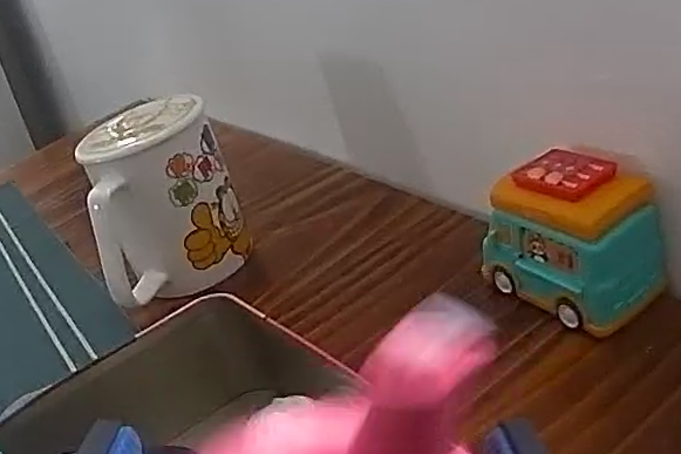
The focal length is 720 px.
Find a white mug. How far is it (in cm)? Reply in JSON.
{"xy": [164, 207], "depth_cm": 40.9}
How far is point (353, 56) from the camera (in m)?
0.455
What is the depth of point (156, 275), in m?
0.424
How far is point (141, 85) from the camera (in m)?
0.911
